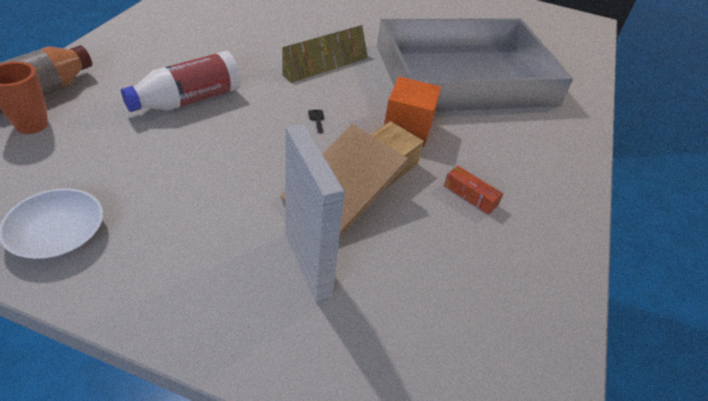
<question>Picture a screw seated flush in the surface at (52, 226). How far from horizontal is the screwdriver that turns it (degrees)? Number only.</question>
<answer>90</answer>
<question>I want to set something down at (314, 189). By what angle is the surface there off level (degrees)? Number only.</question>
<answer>89</answer>
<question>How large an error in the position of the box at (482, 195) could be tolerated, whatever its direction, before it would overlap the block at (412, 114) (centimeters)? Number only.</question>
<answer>6.4</answer>
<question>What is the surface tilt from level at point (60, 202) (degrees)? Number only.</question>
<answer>39</answer>
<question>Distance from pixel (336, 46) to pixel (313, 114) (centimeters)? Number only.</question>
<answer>14.6</answer>
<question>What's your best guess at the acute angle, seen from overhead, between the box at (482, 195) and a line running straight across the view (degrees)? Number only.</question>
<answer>42</answer>
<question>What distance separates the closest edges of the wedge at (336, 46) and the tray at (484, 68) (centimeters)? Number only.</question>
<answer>2.2</answer>
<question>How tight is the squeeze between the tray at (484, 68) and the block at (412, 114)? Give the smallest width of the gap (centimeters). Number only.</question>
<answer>0.6</answer>
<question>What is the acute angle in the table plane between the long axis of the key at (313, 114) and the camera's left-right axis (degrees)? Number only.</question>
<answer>78</answer>
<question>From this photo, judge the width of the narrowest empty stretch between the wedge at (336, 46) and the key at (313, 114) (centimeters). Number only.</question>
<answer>7.2</answer>
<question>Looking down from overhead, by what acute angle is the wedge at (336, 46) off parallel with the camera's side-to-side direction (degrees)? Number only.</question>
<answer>37</answer>
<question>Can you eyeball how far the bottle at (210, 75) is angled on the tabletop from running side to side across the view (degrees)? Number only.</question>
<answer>37</answer>
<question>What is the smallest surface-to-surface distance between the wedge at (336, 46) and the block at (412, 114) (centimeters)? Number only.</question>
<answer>12.8</answer>
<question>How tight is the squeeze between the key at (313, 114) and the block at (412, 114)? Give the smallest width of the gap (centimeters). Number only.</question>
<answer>7.7</answer>
